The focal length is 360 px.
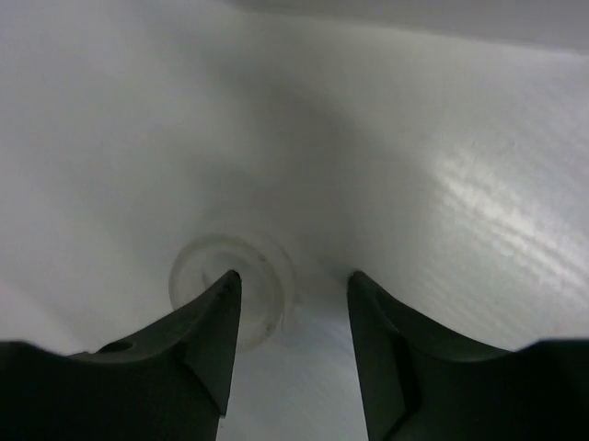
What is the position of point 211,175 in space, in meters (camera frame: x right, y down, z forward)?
(-0.038, -0.021, 0.156)

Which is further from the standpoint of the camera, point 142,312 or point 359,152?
point 142,312

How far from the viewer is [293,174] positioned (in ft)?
0.485

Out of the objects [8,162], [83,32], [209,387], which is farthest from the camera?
[8,162]

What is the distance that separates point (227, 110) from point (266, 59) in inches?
1.01

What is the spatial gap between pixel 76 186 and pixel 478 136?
177 millimetres

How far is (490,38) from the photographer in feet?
0.400

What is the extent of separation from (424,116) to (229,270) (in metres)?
0.100

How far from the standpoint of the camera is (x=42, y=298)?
0.630ft

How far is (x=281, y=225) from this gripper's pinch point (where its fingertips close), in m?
0.024

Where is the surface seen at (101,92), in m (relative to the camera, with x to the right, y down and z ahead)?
(-0.088, -0.058, 0.159)

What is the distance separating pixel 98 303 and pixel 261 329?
8.8cm

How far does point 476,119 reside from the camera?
0.129 metres

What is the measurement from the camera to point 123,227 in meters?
0.171

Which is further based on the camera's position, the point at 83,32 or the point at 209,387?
the point at 83,32

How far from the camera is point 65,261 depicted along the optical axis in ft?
0.602

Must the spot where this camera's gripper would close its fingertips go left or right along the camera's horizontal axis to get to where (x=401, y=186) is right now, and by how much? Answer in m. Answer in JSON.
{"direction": "right", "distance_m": 0.041}

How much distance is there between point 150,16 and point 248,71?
0.158ft

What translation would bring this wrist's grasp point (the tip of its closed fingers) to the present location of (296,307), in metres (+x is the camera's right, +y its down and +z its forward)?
(0.001, 0.014, 0.010)

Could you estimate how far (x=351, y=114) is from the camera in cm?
13.8

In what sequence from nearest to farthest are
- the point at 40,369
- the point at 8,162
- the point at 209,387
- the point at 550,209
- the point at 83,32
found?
the point at 40,369, the point at 209,387, the point at 550,209, the point at 83,32, the point at 8,162

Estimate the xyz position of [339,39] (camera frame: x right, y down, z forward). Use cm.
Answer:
(1.5, -6.9, 13.4)

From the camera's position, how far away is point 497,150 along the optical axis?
129 mm

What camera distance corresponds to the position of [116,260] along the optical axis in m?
0.176

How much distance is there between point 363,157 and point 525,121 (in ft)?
0.188

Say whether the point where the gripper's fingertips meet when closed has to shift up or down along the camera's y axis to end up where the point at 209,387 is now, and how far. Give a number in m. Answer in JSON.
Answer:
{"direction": "down", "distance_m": 0.019}

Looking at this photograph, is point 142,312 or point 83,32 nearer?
point 83,32
